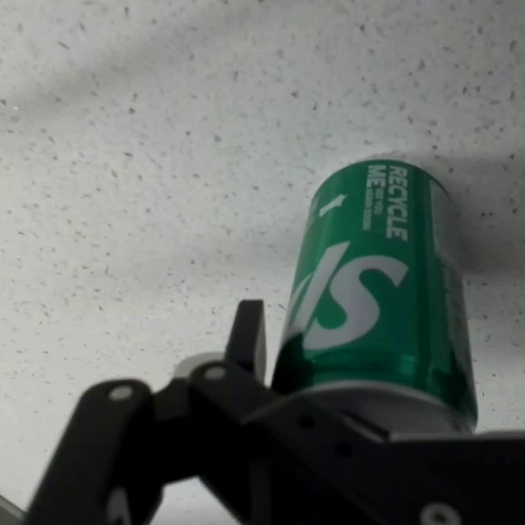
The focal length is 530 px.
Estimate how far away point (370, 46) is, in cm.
17.4
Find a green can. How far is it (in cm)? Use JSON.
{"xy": [375, 354], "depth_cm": 12.9}
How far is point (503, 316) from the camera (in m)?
0.247
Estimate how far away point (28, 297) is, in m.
0.284
